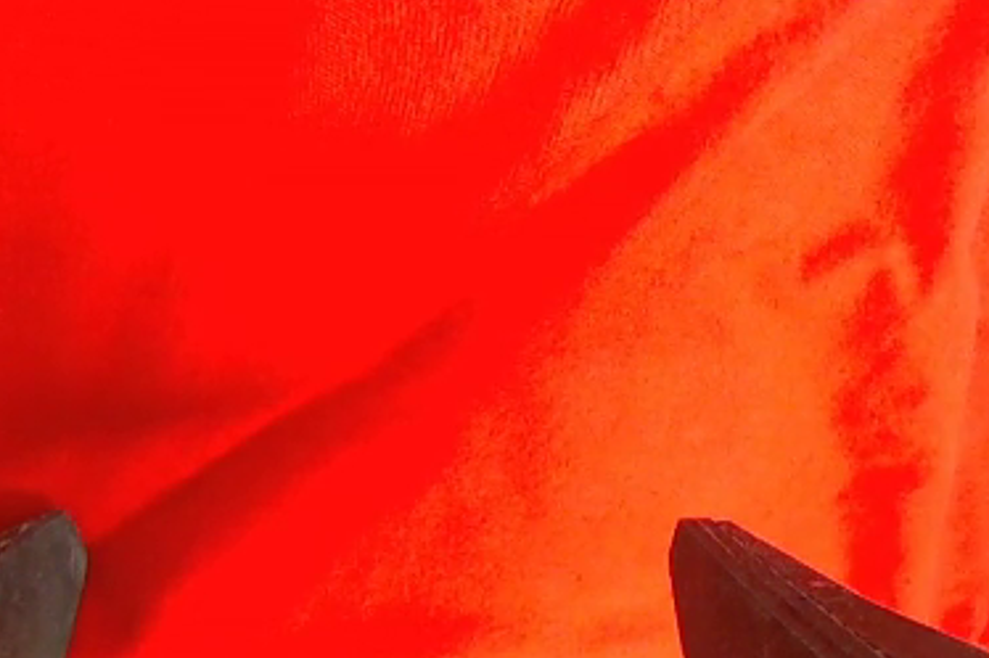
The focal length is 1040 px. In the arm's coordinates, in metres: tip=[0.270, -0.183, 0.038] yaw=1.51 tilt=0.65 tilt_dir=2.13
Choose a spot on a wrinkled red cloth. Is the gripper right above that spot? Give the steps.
Wrinkled red cloth: at (390, 191)
Going straight down, the gripper lands at: (302, 470)
Gap right in the picture ≈ 0.017 m
Gap up in the picture ≈ 0.043 m
Picture right, in the arm's axes = (cos(yaw), sin(yaw)) = (cos(1.51), sin(1.51)) = (0.061, 0.998)
Picture up, in the arm's axes = (-sin(yaw), cos(yaw)) = (-0.998, 0.061)
Move = gap right × picture right + gap up × picture up = 0.017 × (0.061, 0.998) + 0.043 × (-0.998, 0.061) = (-0.042, 0.020) m
Goal = tip + move = (0.270, -0.183) + (-0.042, 0.020) = (0.228, -0.163) m
Distance to move = √((-0.042)² + 0.020²) = 0.047 m
Lined up (within 0.02 m)? 0.047 ≥ 0.02, so no
